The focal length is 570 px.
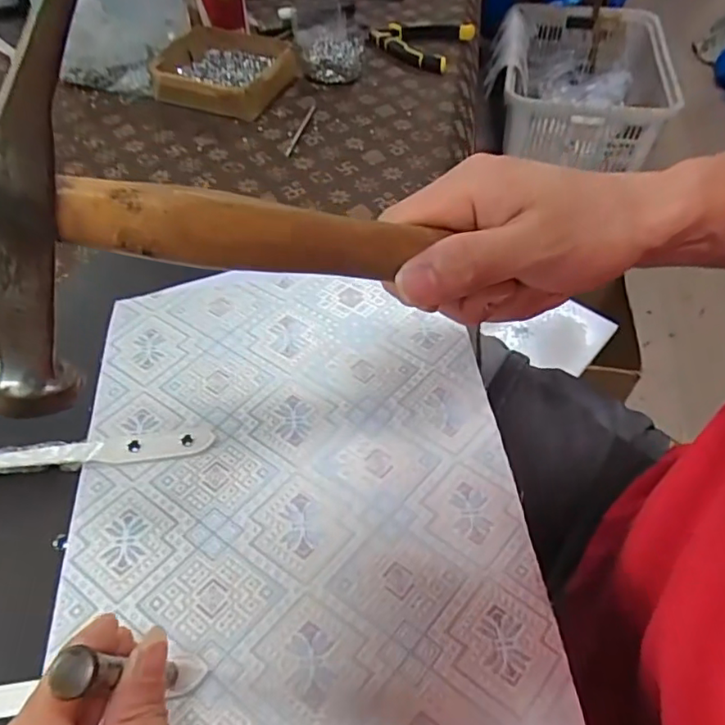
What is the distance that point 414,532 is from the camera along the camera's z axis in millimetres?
335

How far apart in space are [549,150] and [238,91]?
4.033 feet

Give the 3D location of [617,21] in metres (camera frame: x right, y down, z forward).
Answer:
(0.853, -1.141, 1.880)

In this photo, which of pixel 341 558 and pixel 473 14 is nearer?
pixel 341 558

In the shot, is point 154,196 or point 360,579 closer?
point 154,196

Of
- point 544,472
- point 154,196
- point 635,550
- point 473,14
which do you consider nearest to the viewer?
point 154,196

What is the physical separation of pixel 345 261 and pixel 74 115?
55.9 centimetres

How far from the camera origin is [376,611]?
308 mm

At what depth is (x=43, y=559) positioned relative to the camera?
326 mm

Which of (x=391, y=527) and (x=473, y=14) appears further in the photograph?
(x=473, y=14)

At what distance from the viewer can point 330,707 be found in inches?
10.98

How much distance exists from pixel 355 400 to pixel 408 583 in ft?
0.409

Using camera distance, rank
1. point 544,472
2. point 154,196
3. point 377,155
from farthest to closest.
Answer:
point 377,155 → point 544,472 → point 154,196

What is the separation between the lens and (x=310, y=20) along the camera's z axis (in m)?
0.742

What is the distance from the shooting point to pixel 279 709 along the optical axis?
0.278m

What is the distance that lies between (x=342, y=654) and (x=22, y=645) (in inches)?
6.48

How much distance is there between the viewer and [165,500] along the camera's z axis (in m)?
0.343

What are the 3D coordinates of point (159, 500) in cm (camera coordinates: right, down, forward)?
(-12.2, 8.3, 34.3)

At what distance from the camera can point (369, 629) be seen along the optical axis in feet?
0.991

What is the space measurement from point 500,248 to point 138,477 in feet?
0.854

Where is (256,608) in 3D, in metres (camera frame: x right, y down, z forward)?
(-0.057, 0.132, 0.307)

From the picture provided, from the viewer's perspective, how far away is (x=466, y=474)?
1.181ft

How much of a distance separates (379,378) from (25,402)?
0.251 metres
